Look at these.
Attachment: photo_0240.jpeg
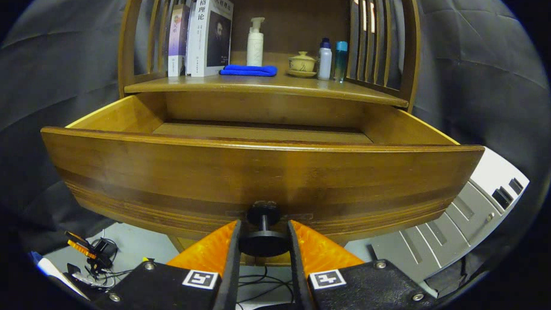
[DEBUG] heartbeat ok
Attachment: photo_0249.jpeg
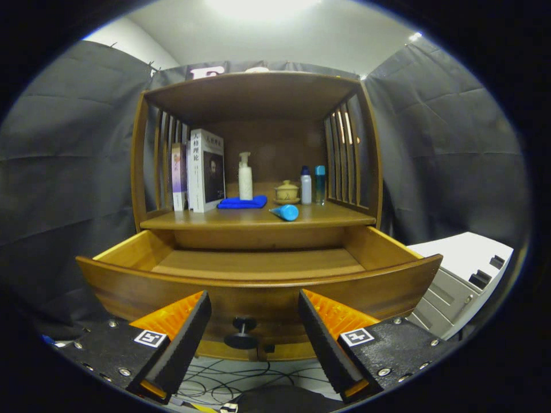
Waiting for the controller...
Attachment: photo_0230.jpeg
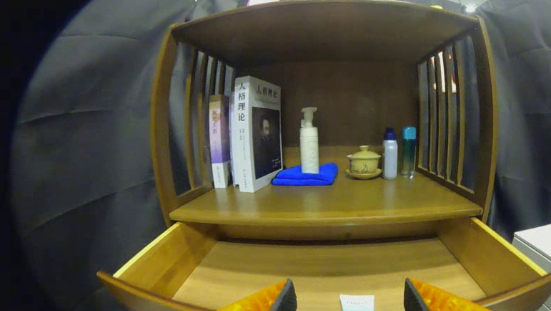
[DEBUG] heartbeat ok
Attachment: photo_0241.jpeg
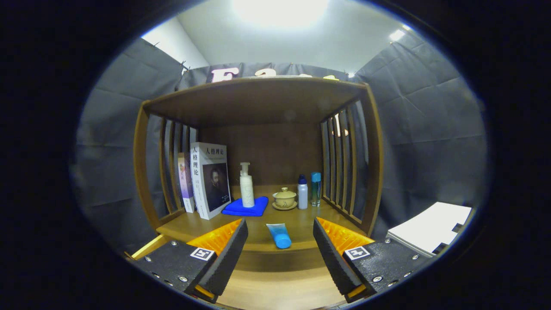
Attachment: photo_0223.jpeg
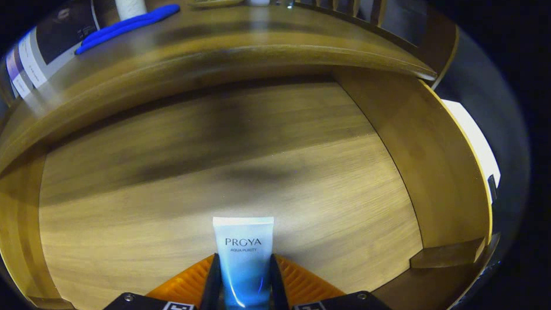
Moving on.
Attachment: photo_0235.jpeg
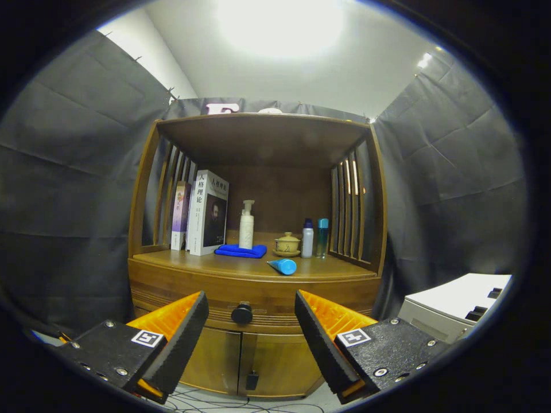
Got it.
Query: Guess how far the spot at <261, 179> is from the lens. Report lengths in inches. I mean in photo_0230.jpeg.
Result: roughly 20.1 inches
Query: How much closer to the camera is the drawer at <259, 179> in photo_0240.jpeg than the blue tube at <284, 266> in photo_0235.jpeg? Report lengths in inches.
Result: 7.9 inches
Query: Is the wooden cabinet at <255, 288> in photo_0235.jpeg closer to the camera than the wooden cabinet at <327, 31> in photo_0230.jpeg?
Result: yes
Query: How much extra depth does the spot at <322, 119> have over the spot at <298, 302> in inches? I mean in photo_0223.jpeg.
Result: roughly 5.9 inches
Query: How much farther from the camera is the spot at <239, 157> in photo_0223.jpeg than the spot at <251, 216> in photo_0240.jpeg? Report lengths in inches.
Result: 1.6 inches
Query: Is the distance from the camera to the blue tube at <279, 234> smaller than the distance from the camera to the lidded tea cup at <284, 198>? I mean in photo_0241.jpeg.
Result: yes
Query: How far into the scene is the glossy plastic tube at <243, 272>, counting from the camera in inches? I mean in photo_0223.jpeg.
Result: roughly 4.3 inches
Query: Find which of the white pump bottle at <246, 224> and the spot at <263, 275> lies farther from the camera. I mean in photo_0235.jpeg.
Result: the white pump bottle at <246, 224>
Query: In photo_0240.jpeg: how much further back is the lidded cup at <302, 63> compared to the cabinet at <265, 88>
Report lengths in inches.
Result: roughly 6.9 inches
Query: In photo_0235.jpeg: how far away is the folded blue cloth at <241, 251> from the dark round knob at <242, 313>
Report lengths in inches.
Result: roughly 10.6 inches
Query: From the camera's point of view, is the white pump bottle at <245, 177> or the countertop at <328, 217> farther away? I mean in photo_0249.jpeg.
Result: the white pump bottle
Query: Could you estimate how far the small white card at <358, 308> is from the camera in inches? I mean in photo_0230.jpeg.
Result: roughly 8.8 inches
